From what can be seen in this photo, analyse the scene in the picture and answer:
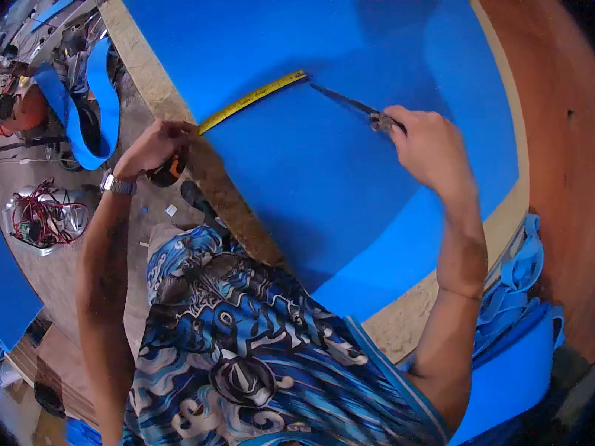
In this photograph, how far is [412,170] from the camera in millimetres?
222

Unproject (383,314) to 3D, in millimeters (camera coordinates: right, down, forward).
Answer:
(264, 275, 618)

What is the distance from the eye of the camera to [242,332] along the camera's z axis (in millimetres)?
232

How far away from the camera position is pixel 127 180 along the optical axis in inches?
9.35

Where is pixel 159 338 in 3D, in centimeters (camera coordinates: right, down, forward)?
(-16.0, 13.6, 20.7)

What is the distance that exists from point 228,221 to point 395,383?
1.222 ft

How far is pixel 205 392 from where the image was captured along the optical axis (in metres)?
0.147

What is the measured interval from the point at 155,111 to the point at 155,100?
2.5cm

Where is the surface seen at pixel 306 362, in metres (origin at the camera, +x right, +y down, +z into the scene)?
(0.010, 0.140, 0.198)

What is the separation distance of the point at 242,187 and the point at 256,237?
10.1cm

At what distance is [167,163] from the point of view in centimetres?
28.5

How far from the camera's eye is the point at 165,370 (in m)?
0.159

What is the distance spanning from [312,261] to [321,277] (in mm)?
45

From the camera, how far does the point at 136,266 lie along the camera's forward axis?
4.039 ft

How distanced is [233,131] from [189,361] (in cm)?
33.3

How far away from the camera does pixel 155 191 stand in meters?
1.121

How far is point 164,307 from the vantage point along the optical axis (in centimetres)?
28.6
